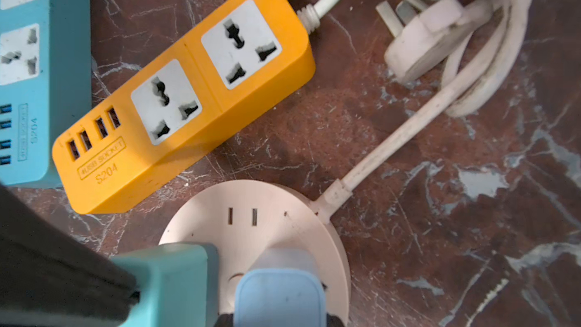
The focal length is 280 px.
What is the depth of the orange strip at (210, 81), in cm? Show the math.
Physical size ≈ 15.8 cm
Opposite edges: (63, 188), (298, 18)
Size in pixels = √((298 - 63)² + (188 - 18)²) = 290 px
Depth = focal length · physical size / size in pixels = 280 · 15.8 / 290 = 15.3 cm
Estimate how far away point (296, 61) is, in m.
0.138
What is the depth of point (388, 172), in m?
0.151
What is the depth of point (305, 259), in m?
0.104
